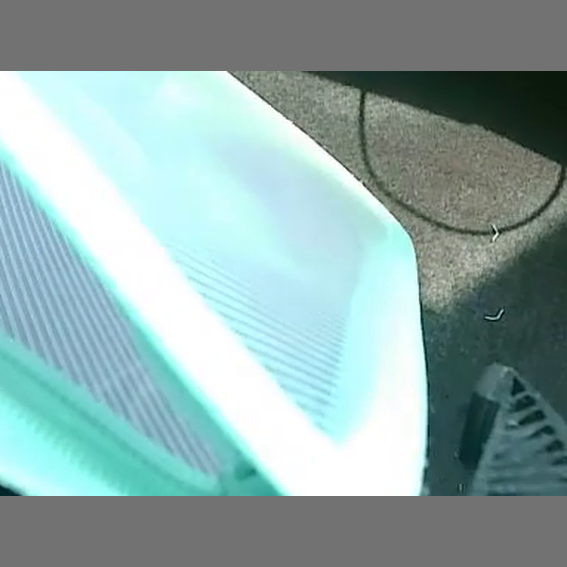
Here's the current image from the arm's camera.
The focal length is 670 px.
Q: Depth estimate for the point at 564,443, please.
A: 9.8 cm
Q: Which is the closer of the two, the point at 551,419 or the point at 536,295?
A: The point at 551,419
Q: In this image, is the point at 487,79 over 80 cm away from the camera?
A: No
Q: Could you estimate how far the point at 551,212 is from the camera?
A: 33.3 cm
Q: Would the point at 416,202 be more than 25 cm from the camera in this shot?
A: Yes
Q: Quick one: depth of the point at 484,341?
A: 30.7 cm
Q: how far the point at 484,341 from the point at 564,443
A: 21.4 cm
